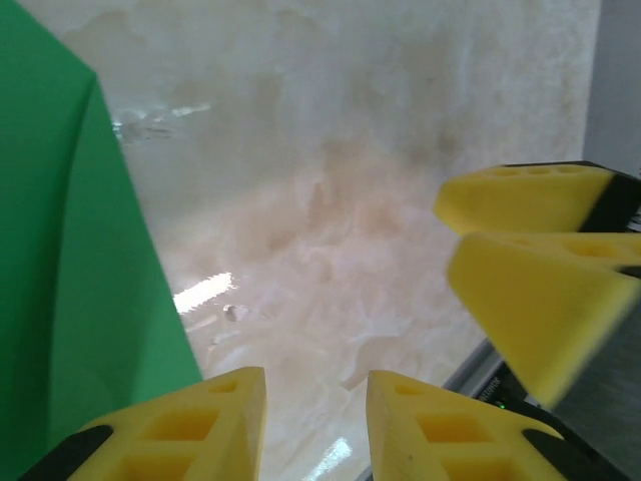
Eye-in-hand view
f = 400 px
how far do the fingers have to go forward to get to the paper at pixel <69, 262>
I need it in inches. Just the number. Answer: 1.0
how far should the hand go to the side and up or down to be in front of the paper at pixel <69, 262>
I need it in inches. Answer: 2.7 to the left / 0.8 up
